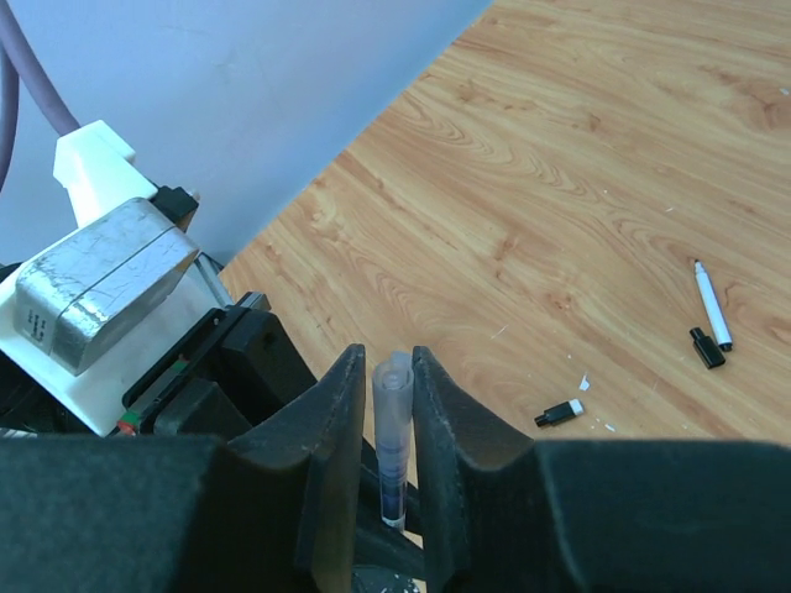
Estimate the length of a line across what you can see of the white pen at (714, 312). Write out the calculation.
Real size ≈ 8.5 cm
Edge pixels: (697, 259), (727, 351)
Size in pixels = √((727 - 697)² + (351 - 259)²) = 97 px
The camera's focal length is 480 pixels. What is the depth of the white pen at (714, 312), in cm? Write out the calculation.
Depth = focal length × real size / size in pixels = 480 × 8.5 / 97 = 42.1 cm
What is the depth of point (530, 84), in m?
0.611
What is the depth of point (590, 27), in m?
0.610
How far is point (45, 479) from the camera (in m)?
0.032
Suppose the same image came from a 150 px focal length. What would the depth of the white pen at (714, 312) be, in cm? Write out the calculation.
Depth = focal length × real size / size in pixels = 150 × 8.5 / 97 = 13.1 cm
